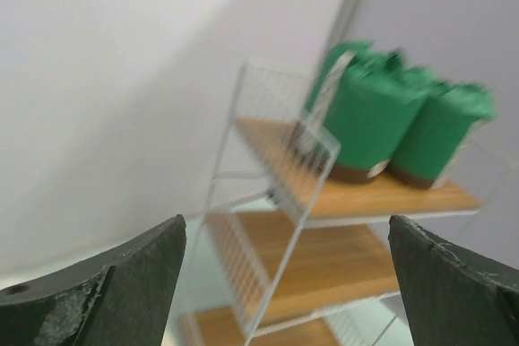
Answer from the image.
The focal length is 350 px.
**Question:** With columns numbered from the right edge, is the column shift that would bring the green roll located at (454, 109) to the centre positive or negative?
**Answer:** Positive.

**Question:** Is the left half of the image free of the green roll?
**Answer:** Yes.

